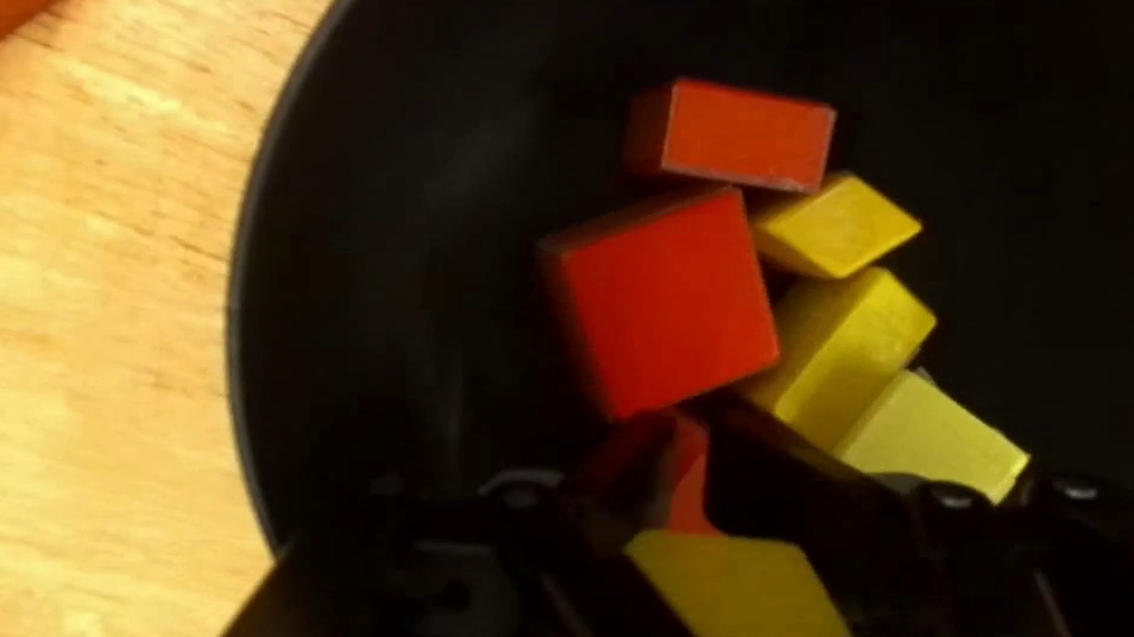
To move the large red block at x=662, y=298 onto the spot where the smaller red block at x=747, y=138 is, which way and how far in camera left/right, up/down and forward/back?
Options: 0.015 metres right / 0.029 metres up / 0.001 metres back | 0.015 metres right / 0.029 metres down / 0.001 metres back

0.015 metres right / 0.029 metres up / 0.001 metres back

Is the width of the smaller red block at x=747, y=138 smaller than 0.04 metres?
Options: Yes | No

Yes

